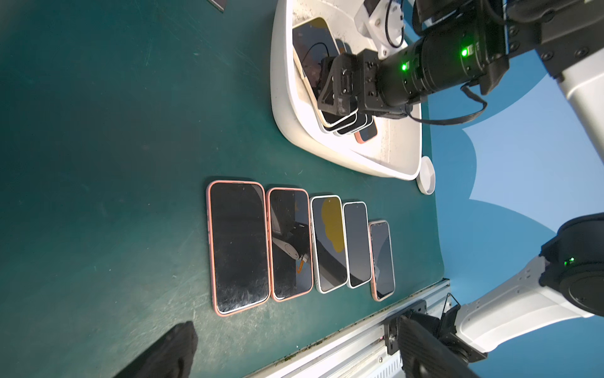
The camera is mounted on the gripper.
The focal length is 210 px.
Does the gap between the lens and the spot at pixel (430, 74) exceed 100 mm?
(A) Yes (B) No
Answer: A
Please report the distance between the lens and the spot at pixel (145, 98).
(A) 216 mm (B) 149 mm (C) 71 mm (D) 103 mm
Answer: A
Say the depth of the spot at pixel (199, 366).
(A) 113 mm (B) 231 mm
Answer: B
